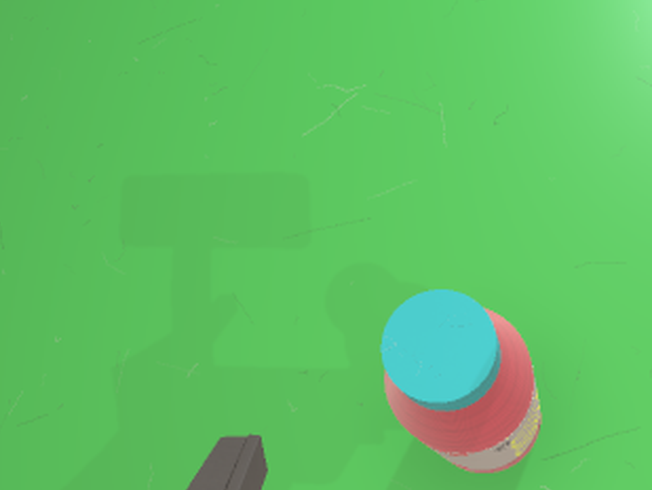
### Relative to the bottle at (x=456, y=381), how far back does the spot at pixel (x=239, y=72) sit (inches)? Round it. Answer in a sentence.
The camera's distance to the spot at pixel (x=239, y=72) is greater than its distance to the bottle at (x=456, y=381) by 8 inches.

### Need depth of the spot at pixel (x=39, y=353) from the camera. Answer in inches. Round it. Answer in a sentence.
The spot at pixel (x=39, y=353) appears at a camera distance of 15 inches.

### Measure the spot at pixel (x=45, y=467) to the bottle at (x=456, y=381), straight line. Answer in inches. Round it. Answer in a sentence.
The real-world distance between the spot at pixel (x=45, y=467) and the bottle at (x=456, y=381) is approximately 10 inches.

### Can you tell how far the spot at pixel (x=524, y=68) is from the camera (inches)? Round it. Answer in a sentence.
The spot at pixel (x=524, y=68) lies at roughly 14 inches from the camera.

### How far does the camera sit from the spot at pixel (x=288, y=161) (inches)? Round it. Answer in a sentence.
Seen from the camera, the spot at pixel (x=288, y=161) lies at a depth of 15 inches.

